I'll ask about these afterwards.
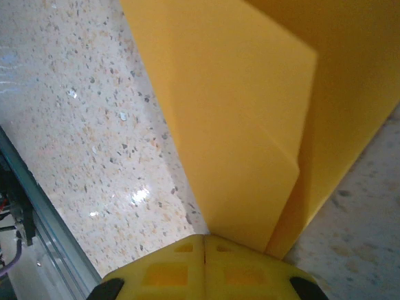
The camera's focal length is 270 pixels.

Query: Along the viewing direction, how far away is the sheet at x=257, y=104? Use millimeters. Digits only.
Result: 71
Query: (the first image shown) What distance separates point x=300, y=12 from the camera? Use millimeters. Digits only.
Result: 57
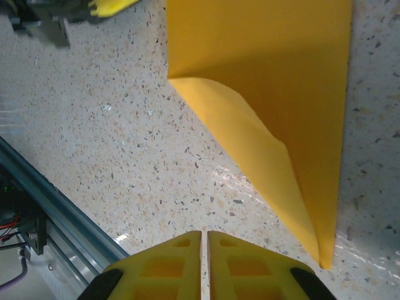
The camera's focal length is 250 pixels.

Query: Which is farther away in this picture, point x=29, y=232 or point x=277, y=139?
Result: point x=29, y=232
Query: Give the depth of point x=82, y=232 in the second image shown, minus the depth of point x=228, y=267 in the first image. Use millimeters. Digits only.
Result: 207
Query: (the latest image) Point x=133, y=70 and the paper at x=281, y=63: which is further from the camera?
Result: point x=133, y=70
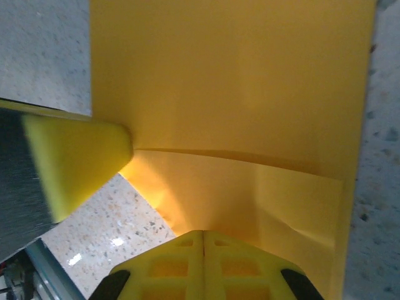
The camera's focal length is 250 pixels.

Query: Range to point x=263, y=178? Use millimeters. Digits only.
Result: 89
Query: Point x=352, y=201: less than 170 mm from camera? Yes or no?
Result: Yes
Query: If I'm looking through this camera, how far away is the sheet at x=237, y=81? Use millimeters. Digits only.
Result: 92
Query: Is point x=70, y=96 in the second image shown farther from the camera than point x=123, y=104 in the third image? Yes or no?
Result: Yes
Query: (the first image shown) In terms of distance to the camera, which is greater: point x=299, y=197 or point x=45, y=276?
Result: point x=45, y=276
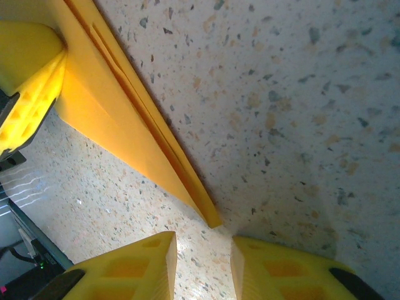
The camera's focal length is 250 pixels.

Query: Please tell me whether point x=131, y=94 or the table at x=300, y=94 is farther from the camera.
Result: point x=131, y=94
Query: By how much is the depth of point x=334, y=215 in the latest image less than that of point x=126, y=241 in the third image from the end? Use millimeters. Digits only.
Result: 152
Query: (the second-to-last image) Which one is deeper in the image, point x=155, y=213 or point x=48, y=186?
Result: point x=155, y=213
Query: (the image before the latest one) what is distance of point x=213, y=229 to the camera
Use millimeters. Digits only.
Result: 103
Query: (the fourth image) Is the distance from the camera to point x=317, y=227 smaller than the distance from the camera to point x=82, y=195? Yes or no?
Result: Yes
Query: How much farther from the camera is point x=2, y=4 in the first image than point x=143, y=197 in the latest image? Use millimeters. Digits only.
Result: 87
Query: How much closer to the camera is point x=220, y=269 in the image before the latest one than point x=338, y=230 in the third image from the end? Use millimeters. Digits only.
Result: 43
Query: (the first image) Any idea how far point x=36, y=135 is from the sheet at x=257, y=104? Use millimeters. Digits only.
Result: 218
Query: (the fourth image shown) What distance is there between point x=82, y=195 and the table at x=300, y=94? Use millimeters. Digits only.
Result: 183
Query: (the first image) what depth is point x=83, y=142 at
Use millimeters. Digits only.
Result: 156
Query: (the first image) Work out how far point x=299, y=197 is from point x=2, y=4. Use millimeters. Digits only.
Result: 266
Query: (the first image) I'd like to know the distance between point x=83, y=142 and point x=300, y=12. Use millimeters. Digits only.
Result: 135
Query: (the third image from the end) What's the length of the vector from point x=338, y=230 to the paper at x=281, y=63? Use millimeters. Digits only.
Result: 78
